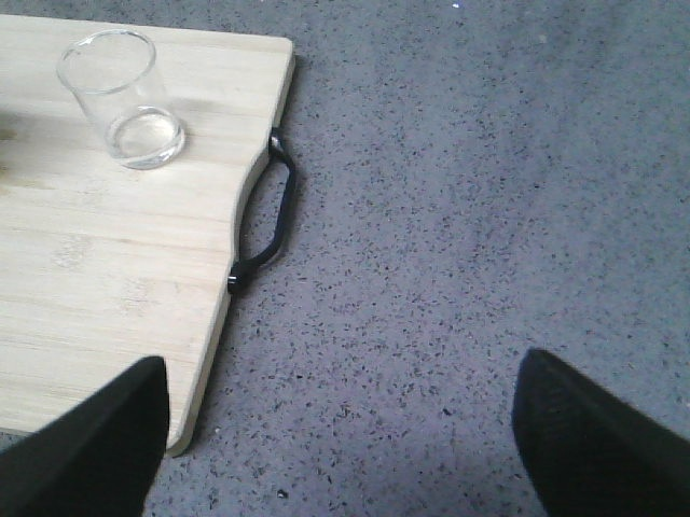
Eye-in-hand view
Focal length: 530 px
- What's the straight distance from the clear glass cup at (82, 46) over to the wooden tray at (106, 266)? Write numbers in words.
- five inches
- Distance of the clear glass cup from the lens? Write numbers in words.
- eleven inches
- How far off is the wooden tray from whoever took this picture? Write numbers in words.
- eleven inches
